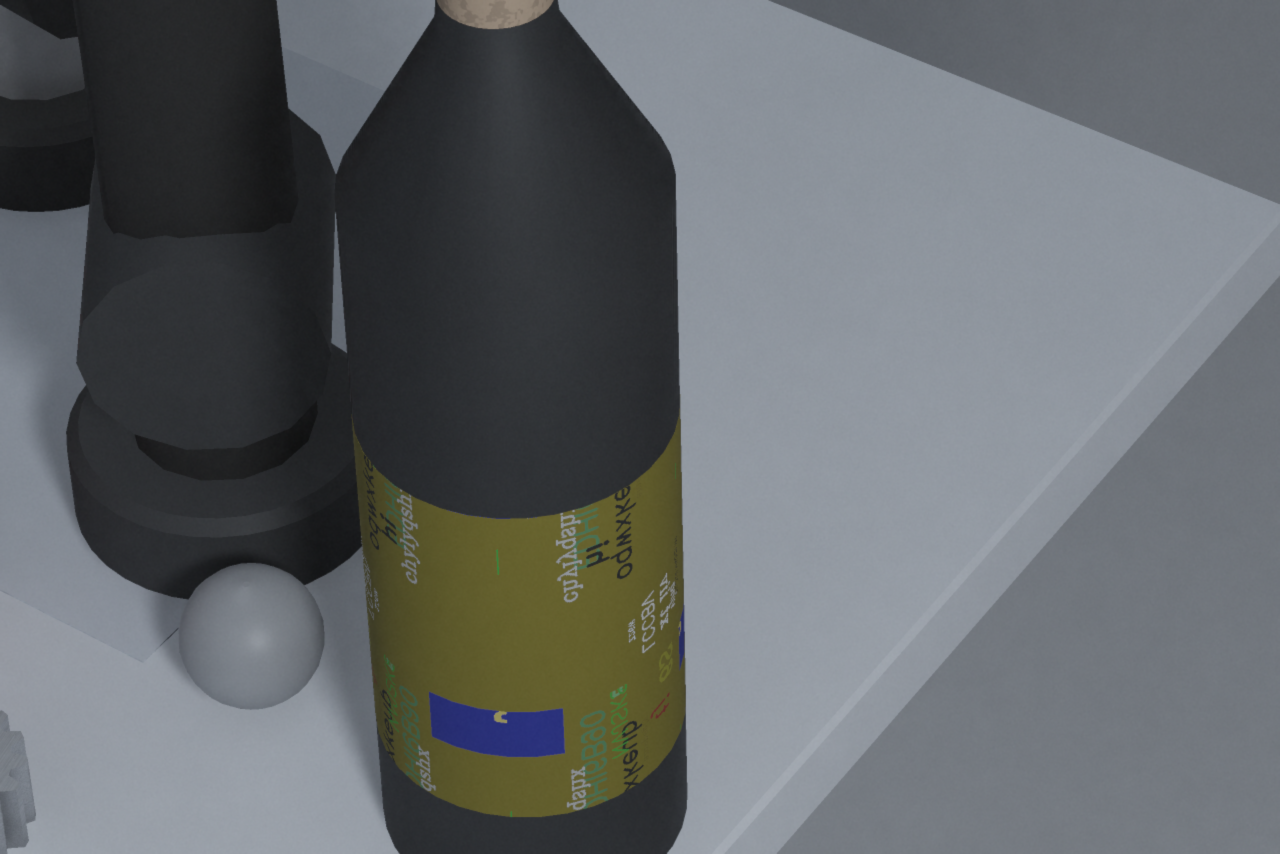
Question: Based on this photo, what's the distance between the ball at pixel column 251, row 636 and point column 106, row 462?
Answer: That's roughly 0.3 ft.

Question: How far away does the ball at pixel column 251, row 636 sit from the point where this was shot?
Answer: Approximately 4.8 ft.

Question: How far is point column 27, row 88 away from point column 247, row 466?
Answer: Around 0.6 ft.

